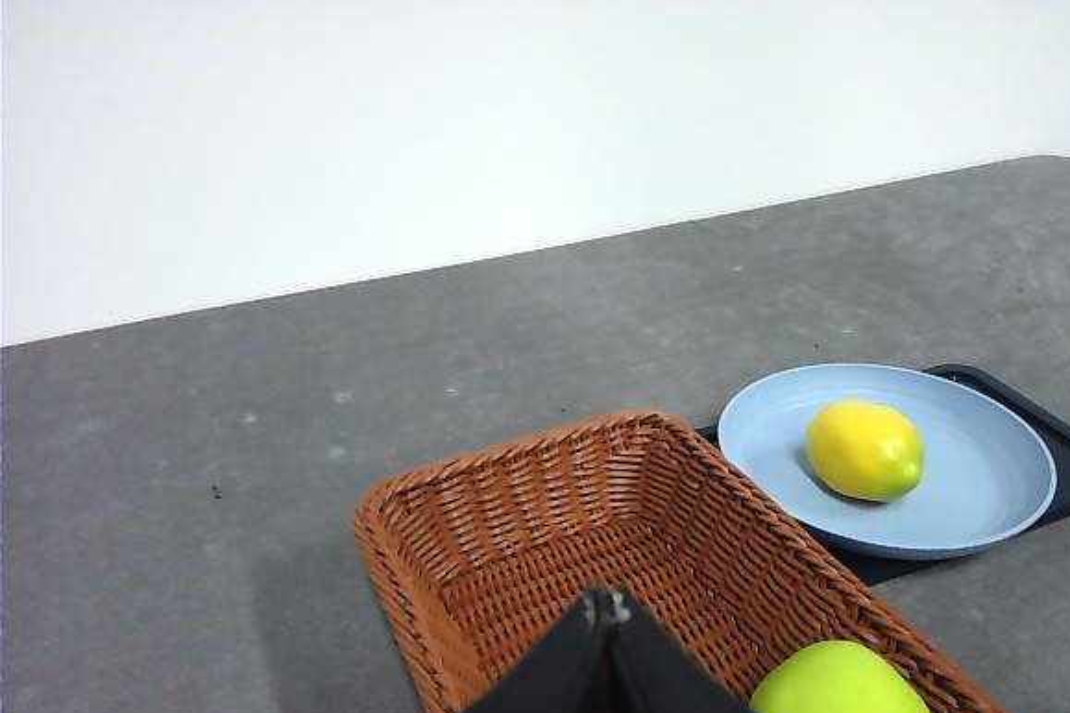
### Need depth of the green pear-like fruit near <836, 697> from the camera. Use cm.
Its depth is about 30.3 centimetres.

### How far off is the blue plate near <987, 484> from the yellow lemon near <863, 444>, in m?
About 0.098 metres apart.

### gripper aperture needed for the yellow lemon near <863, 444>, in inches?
roughly 2.6 inches

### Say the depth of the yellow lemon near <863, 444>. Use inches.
19.1 inches or so.

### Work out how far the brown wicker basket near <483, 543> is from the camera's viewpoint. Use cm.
Estimated at 46.3 centimetres.

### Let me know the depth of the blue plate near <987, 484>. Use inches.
Its depth is about 20.5 inches.

